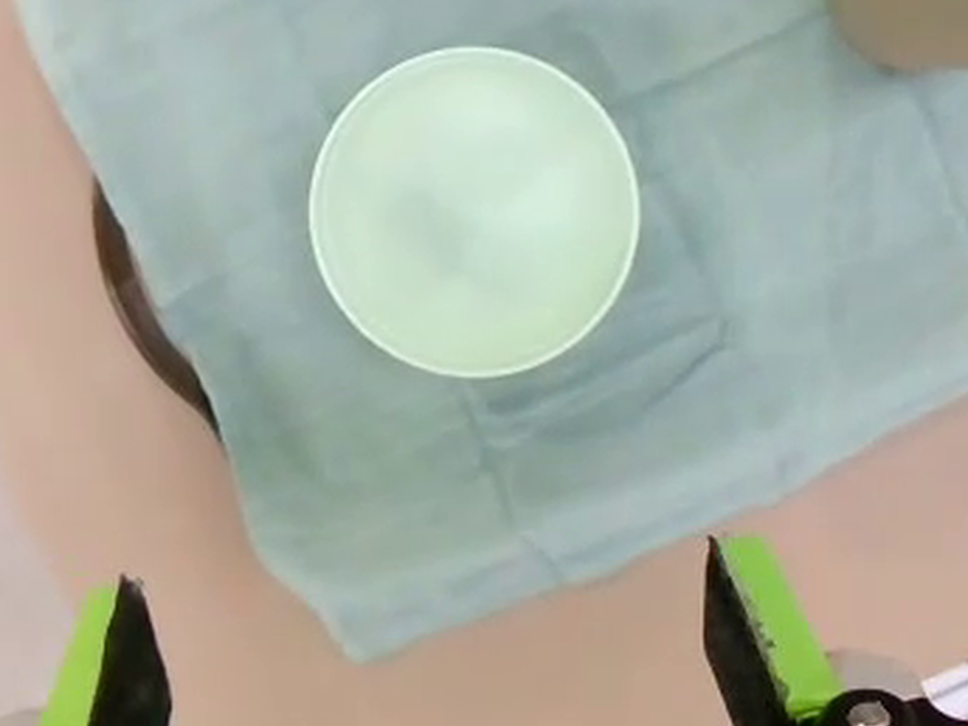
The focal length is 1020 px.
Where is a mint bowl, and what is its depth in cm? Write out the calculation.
Location: (474, 209)
Edge pixels: (308, 212), (640, 212)
Size in pixels = 640 - 308 = 332 px
True size ≈ 11.7 cm
Distance = focal length · true size / size in pixels = 1020 · 11.7 / 332 = 35.9 cm
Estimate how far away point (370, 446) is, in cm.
40.9
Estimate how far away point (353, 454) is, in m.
0.408
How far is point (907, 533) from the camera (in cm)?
41.4
